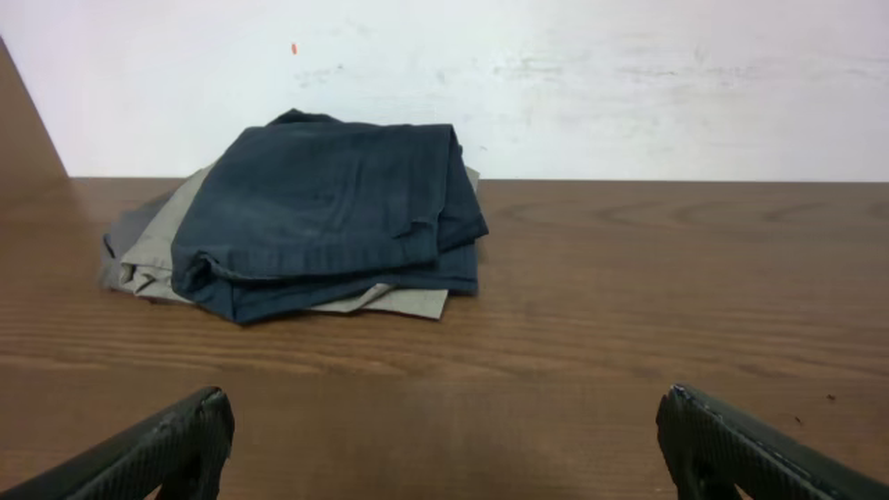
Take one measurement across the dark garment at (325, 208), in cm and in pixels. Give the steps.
Actual span: about 25.2 cm
Endpoints: (180, 228), (472, 189)
Span in pixels = sqrt((472 - 180)^2 + (228 - 189)^2) = 295 px
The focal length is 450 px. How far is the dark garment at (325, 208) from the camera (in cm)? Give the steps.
Depth = focal length * actual span / span in pixels = 450 * 25.2 / 295 = 38.4 cm
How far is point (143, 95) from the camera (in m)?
0.57
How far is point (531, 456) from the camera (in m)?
0.26
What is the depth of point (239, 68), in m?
0.55
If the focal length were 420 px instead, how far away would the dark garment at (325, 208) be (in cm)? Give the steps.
Depth = focal length * actual span / span in pixels = 420 * 25.2 / 295 = 35.9 cm
